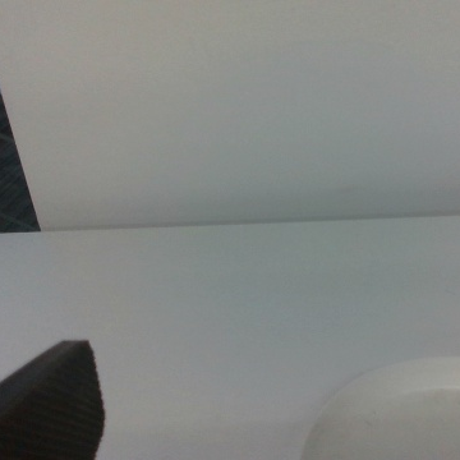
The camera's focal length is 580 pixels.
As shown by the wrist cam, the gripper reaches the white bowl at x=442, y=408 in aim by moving down.
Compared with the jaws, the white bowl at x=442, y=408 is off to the right.
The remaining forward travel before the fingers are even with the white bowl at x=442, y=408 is 0.19 meters.
